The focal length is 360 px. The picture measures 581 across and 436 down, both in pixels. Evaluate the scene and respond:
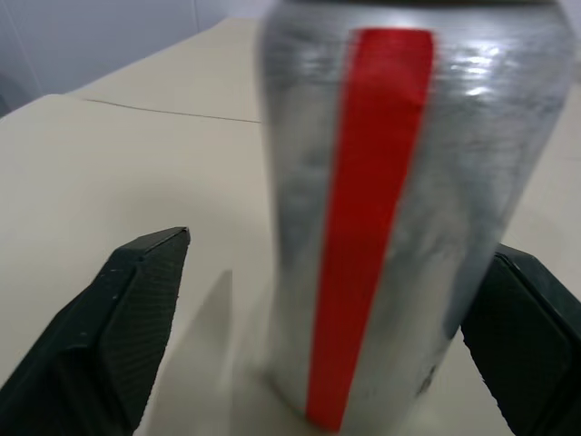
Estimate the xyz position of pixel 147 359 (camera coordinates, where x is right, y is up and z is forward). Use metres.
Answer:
(-0.028, -0.027, 0.069)

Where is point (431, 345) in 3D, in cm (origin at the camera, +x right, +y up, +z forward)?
(2.8, -2.5, 7.1)

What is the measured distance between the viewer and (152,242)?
0.259 ft

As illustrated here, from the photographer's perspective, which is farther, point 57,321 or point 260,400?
point 260,400

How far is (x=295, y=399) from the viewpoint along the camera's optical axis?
8.7 centimetres

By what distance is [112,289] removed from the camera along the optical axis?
0.063m

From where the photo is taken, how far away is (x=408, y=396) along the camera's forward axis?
79 millimetres

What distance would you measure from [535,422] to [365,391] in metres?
0.030

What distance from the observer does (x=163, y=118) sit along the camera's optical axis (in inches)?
9.84

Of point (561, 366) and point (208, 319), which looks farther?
point (208, 319)

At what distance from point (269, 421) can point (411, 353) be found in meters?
0.045

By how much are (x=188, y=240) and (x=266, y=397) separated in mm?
48

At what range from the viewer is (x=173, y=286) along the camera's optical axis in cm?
8.5

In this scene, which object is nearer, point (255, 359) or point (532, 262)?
point (532, 262)

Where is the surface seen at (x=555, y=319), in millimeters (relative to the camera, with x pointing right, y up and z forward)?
(45, -17, 60)

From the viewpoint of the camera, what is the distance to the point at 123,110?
0.261m

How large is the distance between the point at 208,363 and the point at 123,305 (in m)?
0.053

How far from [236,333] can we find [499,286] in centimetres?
7.7

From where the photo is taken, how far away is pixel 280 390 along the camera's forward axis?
0.095m

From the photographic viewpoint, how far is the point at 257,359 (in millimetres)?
108
